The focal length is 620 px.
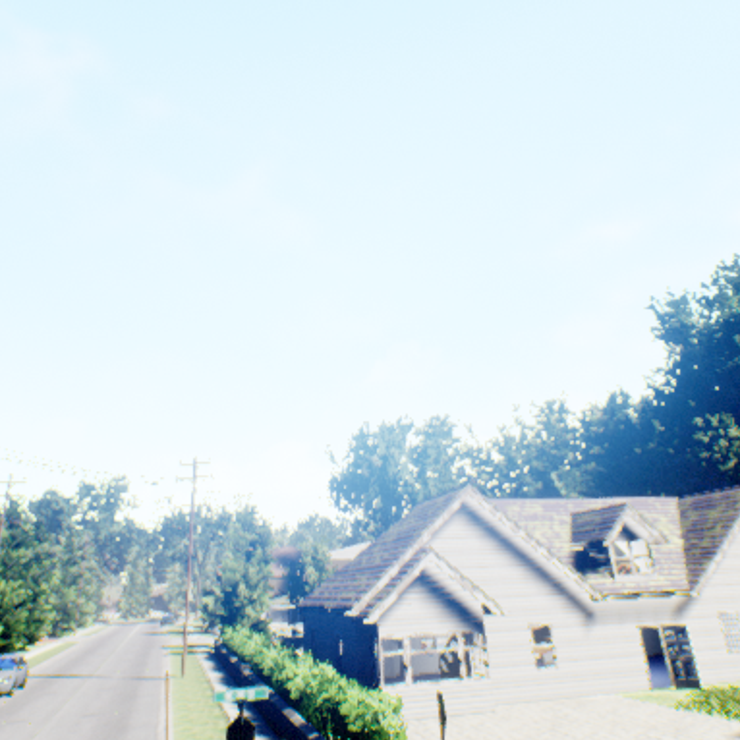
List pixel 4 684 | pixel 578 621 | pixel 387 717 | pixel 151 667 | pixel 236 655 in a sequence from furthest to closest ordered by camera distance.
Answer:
pixel 151 667, pixel 236 655, pixel 4 684, pixel 578 621, pixel 387 717

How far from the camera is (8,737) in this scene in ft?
74.1

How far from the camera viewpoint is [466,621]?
24653 millimetres

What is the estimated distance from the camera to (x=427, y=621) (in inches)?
954

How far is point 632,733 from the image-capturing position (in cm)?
2001

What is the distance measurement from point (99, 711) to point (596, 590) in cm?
2085

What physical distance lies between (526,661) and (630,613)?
5.28 metres

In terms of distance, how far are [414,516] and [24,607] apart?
4421 centimetres

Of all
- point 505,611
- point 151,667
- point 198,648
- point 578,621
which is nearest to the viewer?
point 505,611

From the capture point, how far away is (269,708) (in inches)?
930

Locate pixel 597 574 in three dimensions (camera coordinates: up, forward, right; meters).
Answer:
(-8.53, 28.73, 9.71)

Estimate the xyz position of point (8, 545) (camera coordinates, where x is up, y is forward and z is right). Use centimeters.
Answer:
(-1414, 5200, -2999)

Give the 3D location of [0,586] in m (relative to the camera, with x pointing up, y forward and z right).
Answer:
(-15.82, 47.53, -27.77)

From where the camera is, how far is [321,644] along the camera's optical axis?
29.5m

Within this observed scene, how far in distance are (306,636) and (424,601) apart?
429 inches

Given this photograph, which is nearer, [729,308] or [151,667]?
[151,667]

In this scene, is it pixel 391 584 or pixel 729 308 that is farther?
pixel 729 308

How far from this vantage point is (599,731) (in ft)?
66.9

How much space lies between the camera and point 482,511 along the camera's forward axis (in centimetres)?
2741

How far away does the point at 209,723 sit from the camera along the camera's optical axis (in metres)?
23.1

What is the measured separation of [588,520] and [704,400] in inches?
2111

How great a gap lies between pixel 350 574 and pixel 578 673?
9867mm

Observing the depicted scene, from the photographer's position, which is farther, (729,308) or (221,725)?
(729,308)
